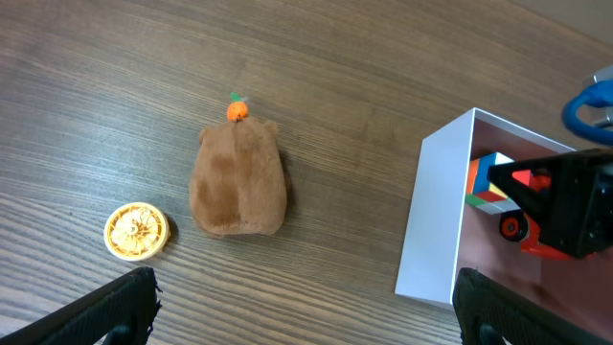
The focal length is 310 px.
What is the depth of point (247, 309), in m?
0.296
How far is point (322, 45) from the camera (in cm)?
39.7
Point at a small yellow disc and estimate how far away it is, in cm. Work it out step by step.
Position in the image: (137, 231)
Edge pixels: (136, 202), (136, 261)
Apparent size = 261 - 202 = 59 px
Actual size ≈ 5.1 cm
Distance from the camera = focal length * actual size / apparent size = 310 * 5.1 / 59 = 26.8 cm
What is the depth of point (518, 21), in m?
0.494
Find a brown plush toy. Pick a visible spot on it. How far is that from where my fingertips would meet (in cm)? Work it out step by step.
Where the fingertips would meet: pixel (304, 283), depth ≈ 9.5 cm
Brown plush toy: pixel (238, 177), depth ≈ 24.9 cm
Ahead = object depth - fingertip depth = 24.9 - 9.5 = 15.4 cm
Right of the fingertips ≈ -5.5 cm
Down from the fingertips ≈ -3.0 cm
Total distance = sqrt(ahead^2 + right^2 + down^2) = sqrt(15.4^2 + (-5.5)^2 + (-3.0)^2) = 16.6 cm
